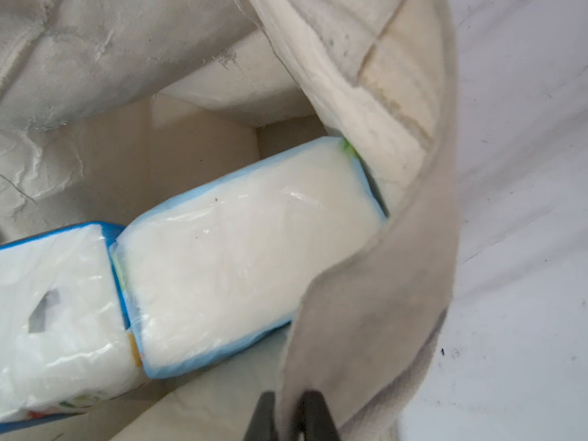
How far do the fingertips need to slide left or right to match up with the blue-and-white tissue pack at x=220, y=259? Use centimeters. left by 2.5 centimetres
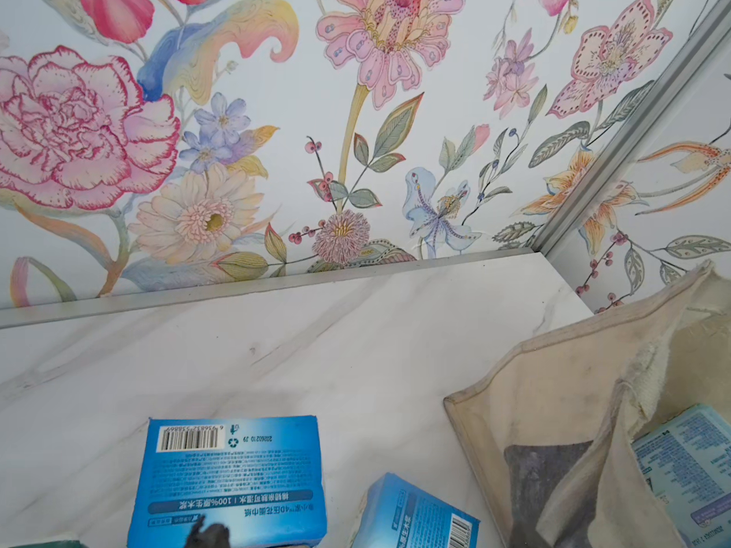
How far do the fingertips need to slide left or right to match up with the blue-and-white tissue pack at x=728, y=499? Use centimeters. right by 29.8 centimetres
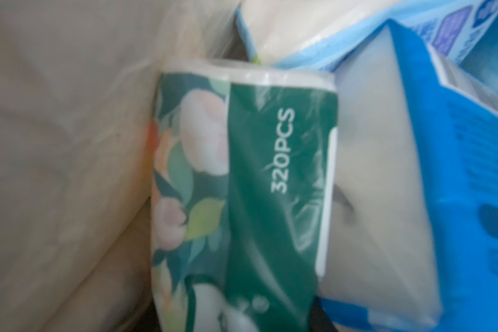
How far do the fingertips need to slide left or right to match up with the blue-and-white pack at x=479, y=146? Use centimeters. right by 6.5 centimetres
